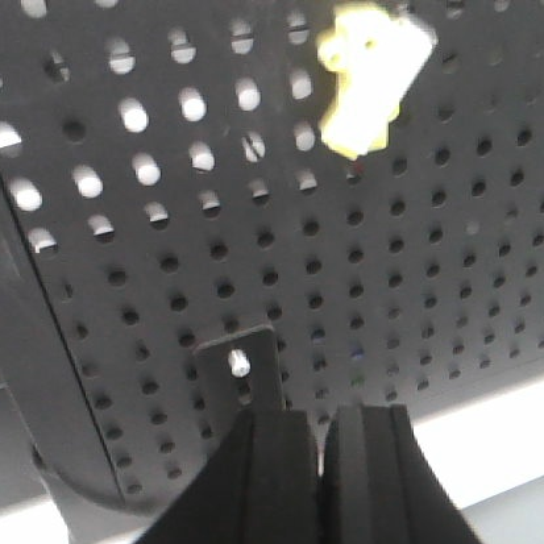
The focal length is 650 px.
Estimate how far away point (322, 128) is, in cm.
19.3
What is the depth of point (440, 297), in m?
0.25
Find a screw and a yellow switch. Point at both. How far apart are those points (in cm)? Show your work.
Screw: at (239, 365), depth ≈ 22.9 cm
Yellow switch: at (368, 78), depth ≈ 17.8 cm
Offset across the image ≈ 9.4 cm
Depth offset = 22.9 - 17.8 = 5.1 cm
Straight-line distance = sqrt(offset across the image^2 + depth offset^2) = sqrt(9.4^2 + 5.1^2) = 10.7 cm
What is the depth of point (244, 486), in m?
0.09
